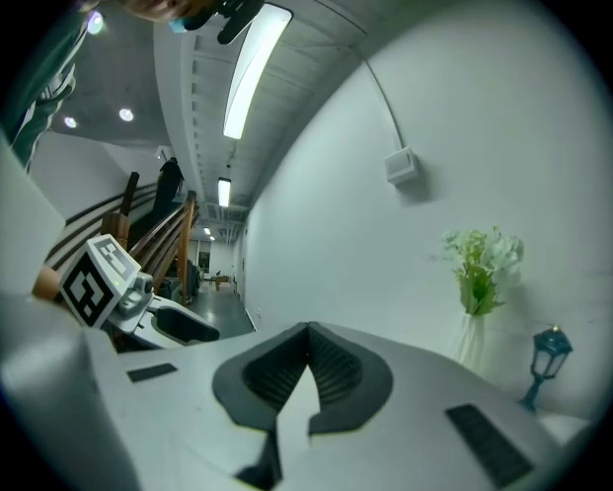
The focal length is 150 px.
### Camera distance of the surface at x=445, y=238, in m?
0.20 meters

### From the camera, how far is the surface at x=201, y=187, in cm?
261 centimeters

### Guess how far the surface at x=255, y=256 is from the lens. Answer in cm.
229 centimeters

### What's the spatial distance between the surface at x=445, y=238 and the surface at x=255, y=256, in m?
2.35 meters

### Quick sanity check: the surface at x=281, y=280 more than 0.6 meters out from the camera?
yes

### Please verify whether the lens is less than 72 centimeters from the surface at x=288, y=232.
no

